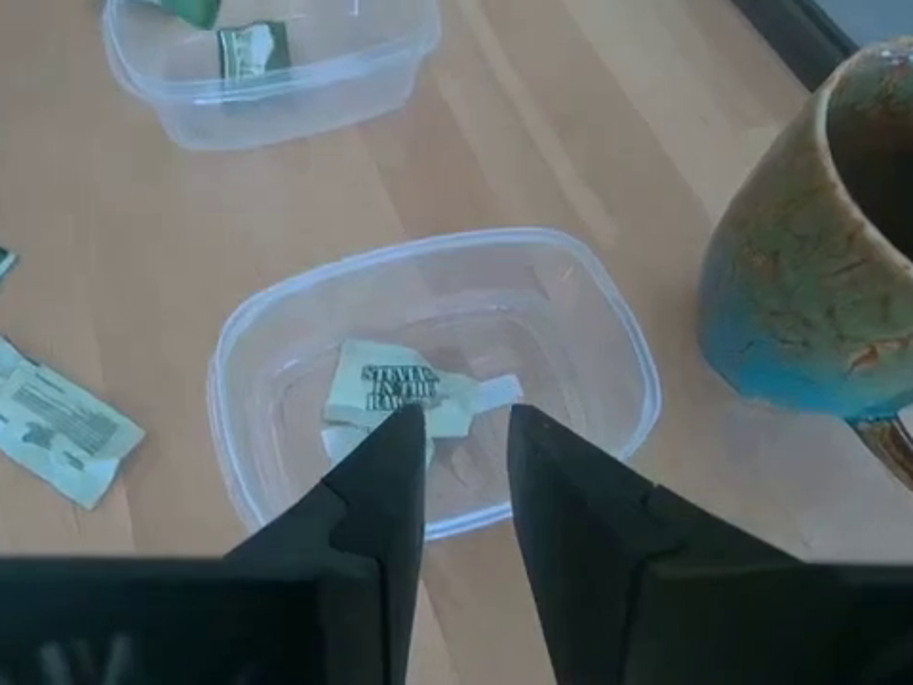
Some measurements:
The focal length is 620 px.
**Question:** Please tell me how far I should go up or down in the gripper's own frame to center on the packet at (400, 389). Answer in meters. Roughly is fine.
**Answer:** 0.05 m down

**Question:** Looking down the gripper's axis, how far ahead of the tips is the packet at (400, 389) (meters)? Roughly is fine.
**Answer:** Approximately 0.12 m

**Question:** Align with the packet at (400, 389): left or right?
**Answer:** Left

